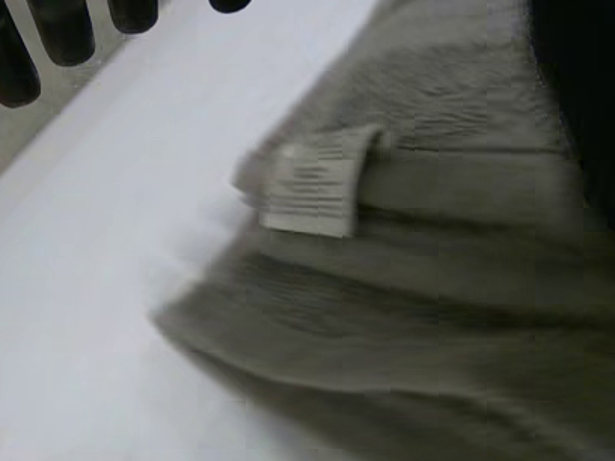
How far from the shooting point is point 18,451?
0.784 ft

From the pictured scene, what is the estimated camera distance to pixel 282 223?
0.228m

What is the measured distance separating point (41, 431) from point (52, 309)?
0.088 metres

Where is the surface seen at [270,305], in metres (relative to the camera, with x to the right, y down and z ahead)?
(-0.013, 0.027, 0.212)

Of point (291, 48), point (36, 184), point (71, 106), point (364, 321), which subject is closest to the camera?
point (364, 321)

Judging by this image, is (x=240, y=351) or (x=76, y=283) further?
(x=76, y=283)

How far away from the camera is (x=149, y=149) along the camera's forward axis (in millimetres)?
381

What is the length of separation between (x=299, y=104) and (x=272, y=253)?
100 mm

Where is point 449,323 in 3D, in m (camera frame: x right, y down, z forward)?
(0.038, 0.025, 0.163)

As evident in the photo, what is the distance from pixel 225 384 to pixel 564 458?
10.9 centimetres

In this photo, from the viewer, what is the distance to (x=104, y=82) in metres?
0.601

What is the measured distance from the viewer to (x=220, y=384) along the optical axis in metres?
0.200

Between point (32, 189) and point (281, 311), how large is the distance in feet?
1.224

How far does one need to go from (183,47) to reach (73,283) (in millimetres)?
258

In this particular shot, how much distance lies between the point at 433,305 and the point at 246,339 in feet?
0.231

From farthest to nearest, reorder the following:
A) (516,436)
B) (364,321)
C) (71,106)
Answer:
1. (71,106)
2. (364,321)
3. (516,436)

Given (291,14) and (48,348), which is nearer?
(48,348)

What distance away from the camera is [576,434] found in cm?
12.4

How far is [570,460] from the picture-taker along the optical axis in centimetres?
12.3

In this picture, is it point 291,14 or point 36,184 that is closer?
point 291,14

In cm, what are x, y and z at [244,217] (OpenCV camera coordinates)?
(-2.8, -0.6, 26.0)

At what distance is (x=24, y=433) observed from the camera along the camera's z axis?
0.806 ft

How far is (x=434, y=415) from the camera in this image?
0.148m
